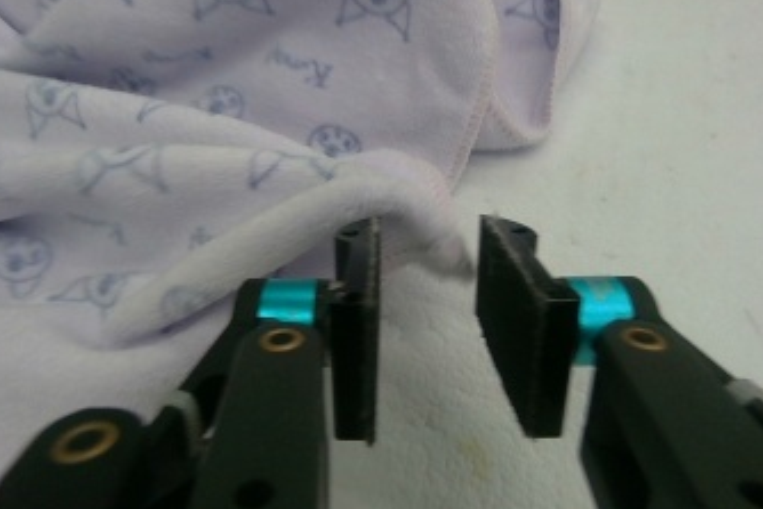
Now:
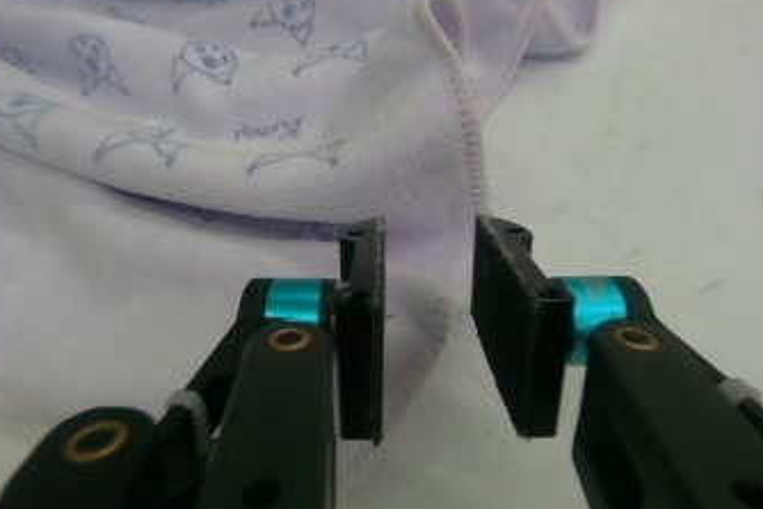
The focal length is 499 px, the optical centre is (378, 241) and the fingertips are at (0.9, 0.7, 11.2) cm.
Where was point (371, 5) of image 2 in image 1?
[302, 101]
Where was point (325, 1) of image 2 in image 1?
[254, 97]
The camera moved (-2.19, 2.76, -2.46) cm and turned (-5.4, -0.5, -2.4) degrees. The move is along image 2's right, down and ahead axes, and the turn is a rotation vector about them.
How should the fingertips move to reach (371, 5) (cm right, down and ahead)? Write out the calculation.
In image 1: (302, 101)
Lens distortion: small
Without the rotation = (302, 101) rotated by (5.4, 0.5, 2.4) degrees = (311, 46)
Shift in x = 311 - 371 = -60 px
Pixels from centre = 311 - 378 = -67 px
Depth = (focal length * move right - pixels from centre * move ahead) / shift = (499 * (-2.19) - (-67) * (-2.46)) / (-60) = (-1092.81 - 164.82) / (-60) = -1257.63 / (-60) = 21.0 cm
Right of the camera = (x - centre x) * depth / focal length = (371 - 378) * 21.0 / 499 = -0.3 cm
Down from the camera = (y - centre y) * depth / focal length = (5 - 241) * 21.0 / 499 = -9.9 cm
From the fingertips = (right, down, depth) - fingertips = (-0.3, -9.9, 21.0) - (0.9, 0.7, 11.2) = (-1.2, -10.6, 9.8) cm
Between the fingers? no
